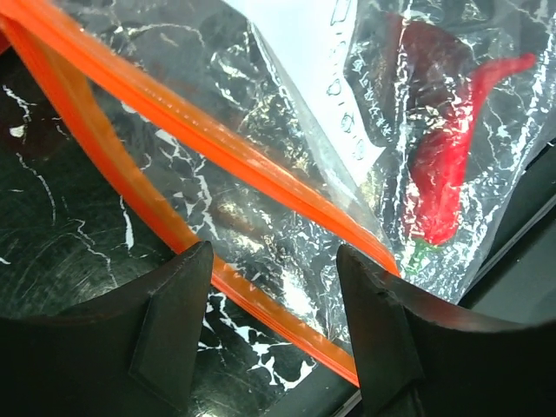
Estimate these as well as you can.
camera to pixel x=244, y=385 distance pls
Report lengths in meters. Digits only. 0.185
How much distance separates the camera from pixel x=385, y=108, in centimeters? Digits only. 19.9
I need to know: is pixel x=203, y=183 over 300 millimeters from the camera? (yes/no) no
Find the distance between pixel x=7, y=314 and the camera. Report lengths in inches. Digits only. 6.3
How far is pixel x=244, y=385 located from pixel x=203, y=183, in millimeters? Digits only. 113
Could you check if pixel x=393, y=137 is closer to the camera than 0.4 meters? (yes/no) yes
